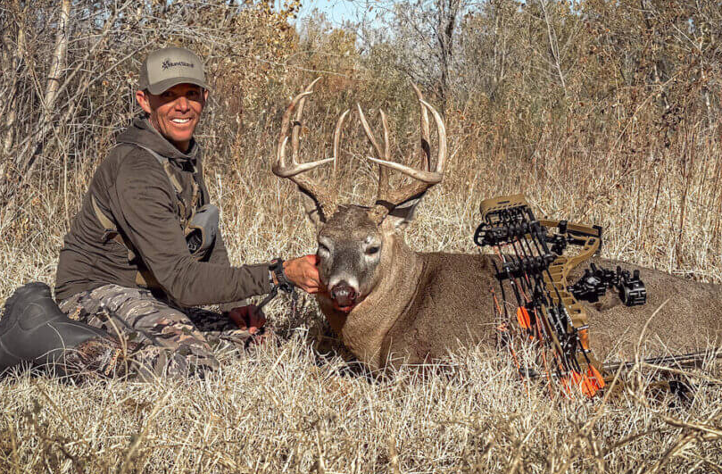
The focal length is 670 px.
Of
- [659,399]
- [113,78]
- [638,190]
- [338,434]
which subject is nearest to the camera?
[338,434]

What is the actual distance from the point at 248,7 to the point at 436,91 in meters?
2.90

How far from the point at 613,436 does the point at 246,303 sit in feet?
8.54

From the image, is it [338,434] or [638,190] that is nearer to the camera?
[338,434]

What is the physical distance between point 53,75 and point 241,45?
5.68ft

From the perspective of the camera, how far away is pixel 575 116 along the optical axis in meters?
6.47

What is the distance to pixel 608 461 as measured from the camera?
2.29 m

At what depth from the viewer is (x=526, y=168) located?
6.45 meters

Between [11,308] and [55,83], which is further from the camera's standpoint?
[55,83]

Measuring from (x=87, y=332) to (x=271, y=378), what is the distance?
0.90 meters

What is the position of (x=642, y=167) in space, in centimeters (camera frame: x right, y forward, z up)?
(226, 533, 56)

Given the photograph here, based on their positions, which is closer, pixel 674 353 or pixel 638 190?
pixel 674 353

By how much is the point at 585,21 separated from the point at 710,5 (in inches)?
60.6

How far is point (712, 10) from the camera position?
261 inches

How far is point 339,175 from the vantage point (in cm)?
684

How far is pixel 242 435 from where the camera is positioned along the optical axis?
245 centimetres

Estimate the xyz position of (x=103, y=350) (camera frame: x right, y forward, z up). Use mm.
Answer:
(-1193, 3182, -525)

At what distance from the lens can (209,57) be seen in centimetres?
655

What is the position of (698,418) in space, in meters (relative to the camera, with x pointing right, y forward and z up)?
(1.35, 2.68, -0.73)

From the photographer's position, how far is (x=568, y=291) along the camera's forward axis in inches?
123

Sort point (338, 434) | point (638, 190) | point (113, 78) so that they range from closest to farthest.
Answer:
point (338, 434)
point (638, 190)
point (113, 78)

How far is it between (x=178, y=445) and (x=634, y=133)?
4.46m

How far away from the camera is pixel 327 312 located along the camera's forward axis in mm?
3800
